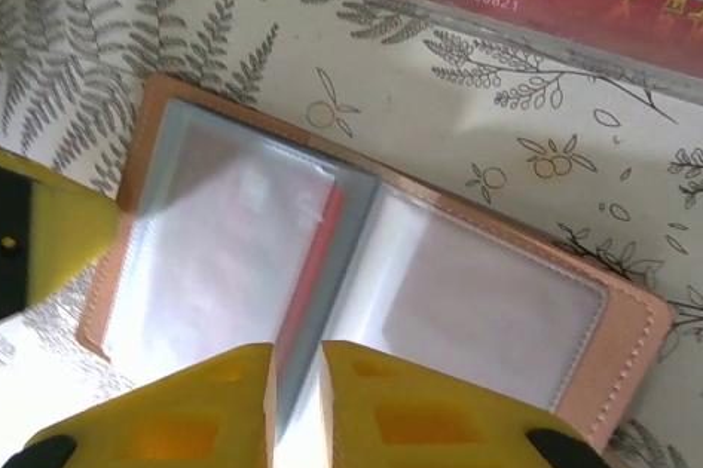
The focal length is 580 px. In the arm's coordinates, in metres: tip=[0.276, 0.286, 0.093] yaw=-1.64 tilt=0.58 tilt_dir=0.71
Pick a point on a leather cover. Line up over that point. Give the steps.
Leather cover: pixel (621, 349)
Spot straight below the gripper: (402, 272)
Gap right in the image: about 0.052 m
Gap up in the image: about -0.012 m
Image right, in the arm's axes = (cos(yaw), sin(yaw)) = (cos(-1.64), sin(-1.64)) = (-0.069, -0.998)
Image up, in the arm's axes = (-sin(yaw), cos(yaw)) = (0.998, -0.069)
Move = gap right * image right + gap up * image up = 0.052 * (-0.069, -0.998) + (-0.012) * (0.998, -0.069) = (-0.016, -0.051) m
Target = tip + move = (0.276, 0.286) + (-0.016, -0.051) = (0.260, 0.235) m
Distance to move = sqrt((-0.016)^2 + (-0.051)^2) = 0.053 m
Lined up already (within 0.02 m)? 0.053 >= 0.02, so no
